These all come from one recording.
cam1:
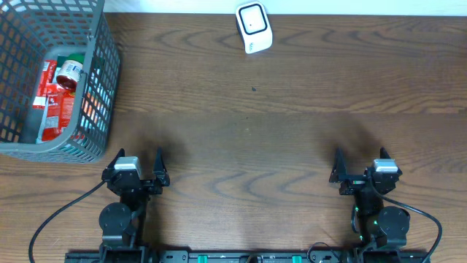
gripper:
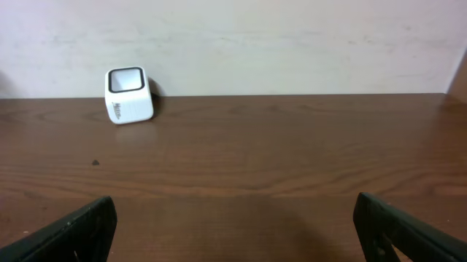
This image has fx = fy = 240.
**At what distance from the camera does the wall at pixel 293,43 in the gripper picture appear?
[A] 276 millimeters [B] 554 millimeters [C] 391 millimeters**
B

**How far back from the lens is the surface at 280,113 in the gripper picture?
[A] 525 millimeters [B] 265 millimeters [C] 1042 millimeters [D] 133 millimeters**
A

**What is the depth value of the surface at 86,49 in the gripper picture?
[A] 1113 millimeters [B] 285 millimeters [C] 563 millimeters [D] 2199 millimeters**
C

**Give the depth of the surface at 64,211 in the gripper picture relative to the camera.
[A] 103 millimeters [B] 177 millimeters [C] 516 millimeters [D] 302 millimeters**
D

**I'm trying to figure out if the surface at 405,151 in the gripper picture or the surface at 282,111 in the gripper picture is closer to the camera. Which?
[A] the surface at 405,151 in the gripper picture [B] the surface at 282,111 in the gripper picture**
A

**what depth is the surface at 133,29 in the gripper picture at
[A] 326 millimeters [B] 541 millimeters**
B

